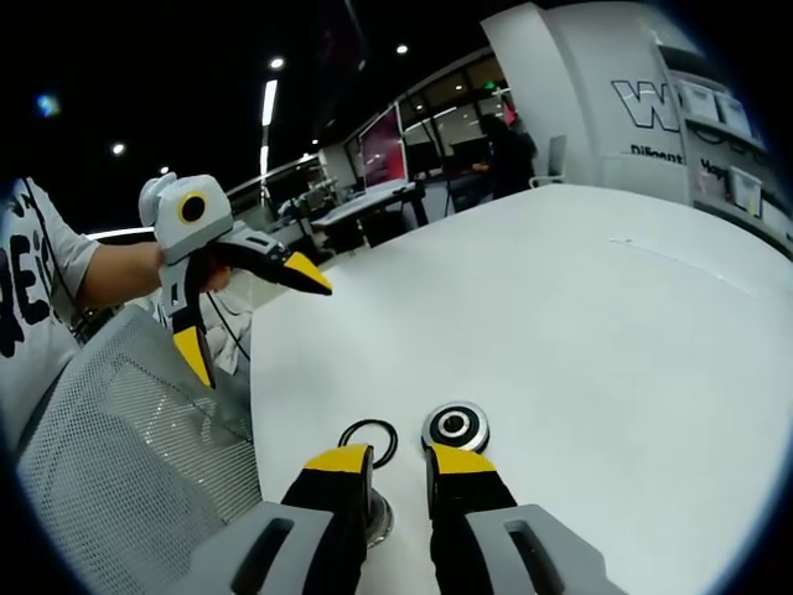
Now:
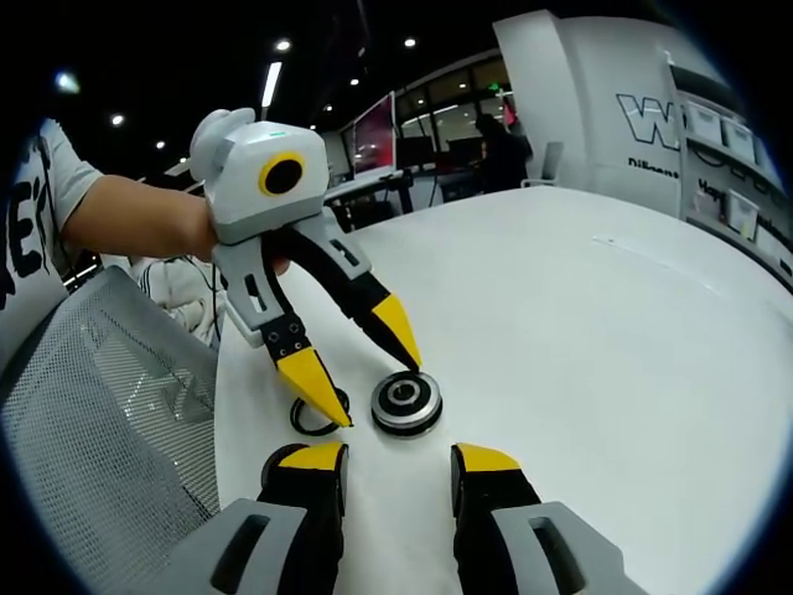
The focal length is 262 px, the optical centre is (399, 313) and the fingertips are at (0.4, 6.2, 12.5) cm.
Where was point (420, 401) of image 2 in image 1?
[470, 431]
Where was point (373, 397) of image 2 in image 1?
[424, 429]
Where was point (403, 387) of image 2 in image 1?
[452, 418]
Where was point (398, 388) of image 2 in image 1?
[447, 420]
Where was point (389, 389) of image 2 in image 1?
[439, 421]
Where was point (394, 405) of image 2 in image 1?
[445, 437]
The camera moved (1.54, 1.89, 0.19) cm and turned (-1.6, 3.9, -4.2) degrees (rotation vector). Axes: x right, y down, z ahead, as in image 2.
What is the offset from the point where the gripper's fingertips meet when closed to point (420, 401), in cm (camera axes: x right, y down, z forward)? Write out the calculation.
Match in image 1: (470, 431)
Lens distortion: too large to triangulate
Depth by eye ≈ 14.4 cm
Right of the camera ≈ 1.2 cm
Down from the camera ≈ 5.0 cm
Offset = (right, down, depth) - fingertips = (1.2, 5.0, 14.4) - (0.4, 6.2, 12.5) = (0.8, -1.2, 1.9) cm
If I closed now, would that point be between the fingertips? no
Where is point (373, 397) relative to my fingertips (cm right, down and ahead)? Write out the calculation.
Match in image 1: (424, 429)
Lens distortion: too large to triangulate
Depth by eye ≈ 15.4 cm
Right of the camera ≈ -1.6 cm
Down from the camera ≈ 5.1 cm
Offset = (right, down, depth) - fingertips = (-1.6, 5.1, 15.4) - (0.4, 6.2, 12.5) = (-2.0, -1.1, 2.9) cm
If I closed now, would that point be between the fingertips? no
